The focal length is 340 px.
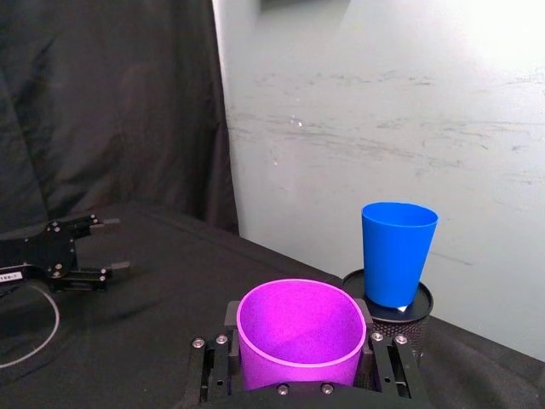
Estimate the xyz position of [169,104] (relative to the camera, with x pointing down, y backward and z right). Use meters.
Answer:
(-0.260, -0.862, -0.263)

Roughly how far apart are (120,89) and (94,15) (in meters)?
0.155

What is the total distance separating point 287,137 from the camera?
88.0cm

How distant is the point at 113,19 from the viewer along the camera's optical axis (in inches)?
29.09

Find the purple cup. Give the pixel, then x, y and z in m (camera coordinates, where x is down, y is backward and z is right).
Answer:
[298,333], at (0.063, -0.165, 0.013)

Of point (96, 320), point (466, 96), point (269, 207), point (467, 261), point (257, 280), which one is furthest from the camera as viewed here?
point (269, 207)

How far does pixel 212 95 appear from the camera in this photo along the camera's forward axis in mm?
962

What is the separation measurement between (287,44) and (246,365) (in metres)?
0.806

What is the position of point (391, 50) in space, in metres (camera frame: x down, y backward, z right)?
(-0.295, -0.636, 0.228)

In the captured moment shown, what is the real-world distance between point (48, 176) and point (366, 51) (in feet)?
2.382

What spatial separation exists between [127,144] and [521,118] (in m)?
0.805

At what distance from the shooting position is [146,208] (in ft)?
2.672

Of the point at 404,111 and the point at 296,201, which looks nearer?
the point at 404,111

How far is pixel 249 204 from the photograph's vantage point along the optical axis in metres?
1.065

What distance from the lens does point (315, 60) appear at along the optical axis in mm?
758

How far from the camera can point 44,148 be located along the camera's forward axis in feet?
2.337

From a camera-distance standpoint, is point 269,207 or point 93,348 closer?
point 93,348

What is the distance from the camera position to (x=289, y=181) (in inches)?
36.12
